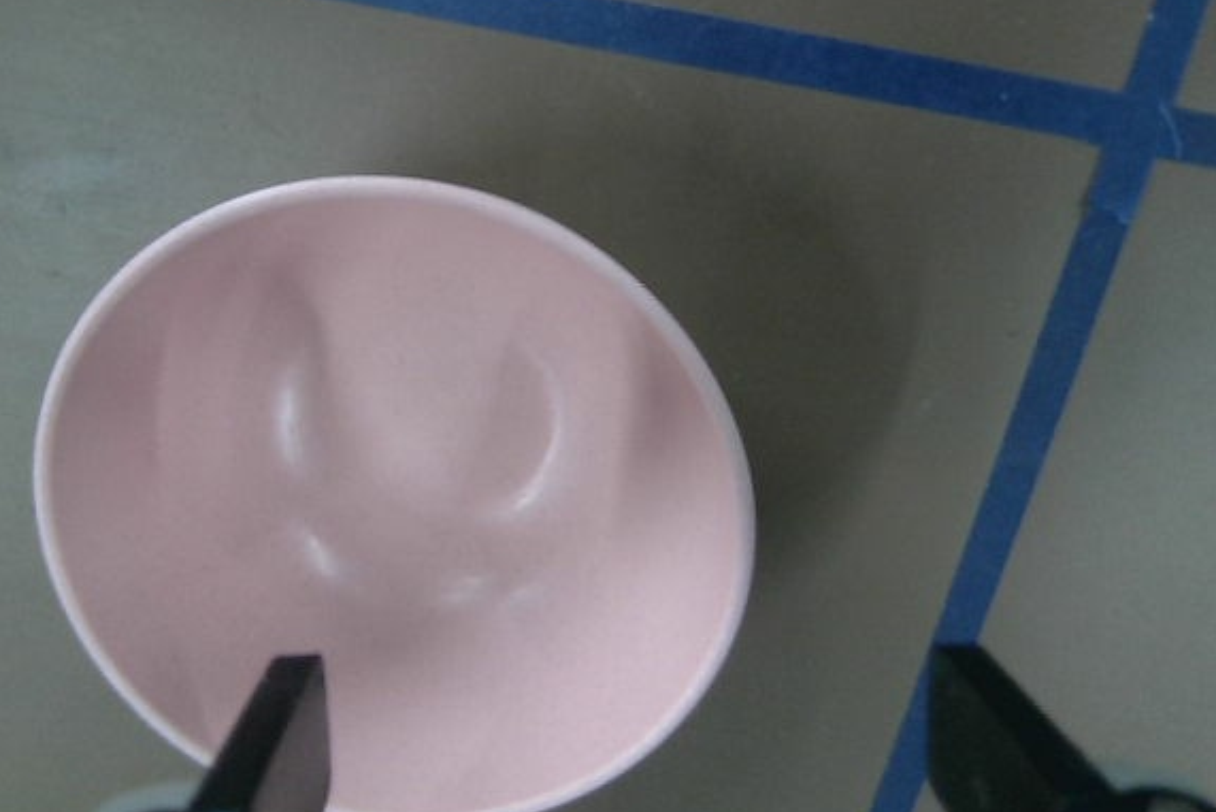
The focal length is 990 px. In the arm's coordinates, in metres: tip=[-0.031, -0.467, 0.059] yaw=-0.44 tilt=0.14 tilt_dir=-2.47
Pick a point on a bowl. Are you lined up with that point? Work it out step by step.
Bowl: at (375, 425)
Where the gripper would land: (620, 579)
Error right in the picture ~ -0.054 m
Error up in the picture ~ 0.022 m
Picture right, in the arm's axes = (cos(yaw), sin(yaw)) = (cos(-0.44), sin(-0.44)) = (0.905, -0.426)
Picture up, in the arm's axes = (-sin(yaw), cos(yaw)) = (0.426, 0.905)
Move = error right * picture right + error up * picture up = -0.054 * (0.905, -0.426) + 0.022 * (0.426, 0.905) = (-0.039, 0.043) m
Goal = tip + move = (-0.031, -0.467) + (-0.039, 0.043) = (-0.070, -0.424) m
Length of the move = sqrt((-0.039)**2 + 0.043**2) = 0.058 m
Lined up (within 0.02 m)? 0.058 >= 0.02, so no
